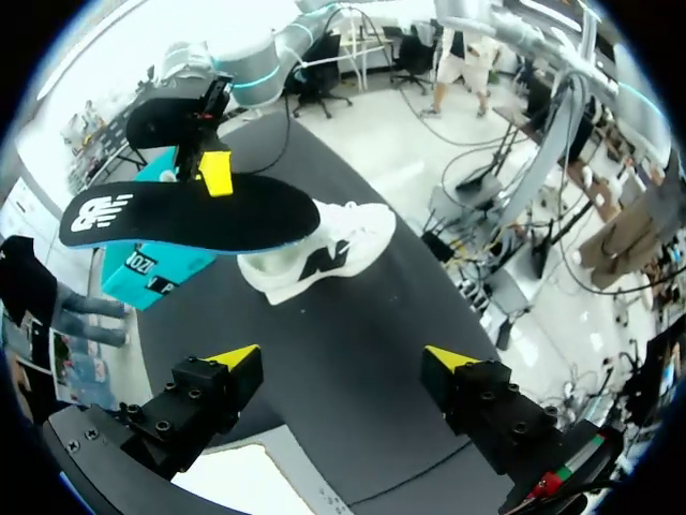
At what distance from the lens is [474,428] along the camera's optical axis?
5.2 cm

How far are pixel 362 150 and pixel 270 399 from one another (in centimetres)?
185.1

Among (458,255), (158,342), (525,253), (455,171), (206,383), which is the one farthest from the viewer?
(455,171)

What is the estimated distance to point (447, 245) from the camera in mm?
1135

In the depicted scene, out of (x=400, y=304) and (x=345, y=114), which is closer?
(x=400, y=304)

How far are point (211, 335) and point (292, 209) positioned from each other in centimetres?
33.8

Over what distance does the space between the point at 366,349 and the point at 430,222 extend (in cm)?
101.1

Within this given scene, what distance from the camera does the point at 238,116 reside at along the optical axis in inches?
94.38

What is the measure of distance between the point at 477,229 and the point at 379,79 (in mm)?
2985

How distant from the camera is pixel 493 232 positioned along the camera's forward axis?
0.966m

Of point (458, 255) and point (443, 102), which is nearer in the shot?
point (458, 255)

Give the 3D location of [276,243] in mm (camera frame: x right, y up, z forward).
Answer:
(-55, 16, 178)

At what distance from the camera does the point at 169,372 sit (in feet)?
1.132

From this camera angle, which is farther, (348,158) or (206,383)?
(348,158)

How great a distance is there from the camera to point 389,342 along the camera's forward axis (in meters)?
0.360

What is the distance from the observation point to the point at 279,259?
14.34 inches

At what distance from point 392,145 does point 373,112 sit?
68.7 cm

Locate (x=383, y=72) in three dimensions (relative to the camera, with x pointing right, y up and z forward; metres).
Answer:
(0.648, 3.121, 2.688)

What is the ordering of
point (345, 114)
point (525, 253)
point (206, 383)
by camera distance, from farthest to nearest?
point (345, 114) → point (525, 253) → point (206, 383)

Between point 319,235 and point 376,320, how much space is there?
6.79 inches

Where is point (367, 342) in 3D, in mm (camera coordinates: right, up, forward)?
(39, -133, 363)

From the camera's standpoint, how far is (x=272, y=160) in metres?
0.600

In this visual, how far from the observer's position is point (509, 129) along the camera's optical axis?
2.627 feet
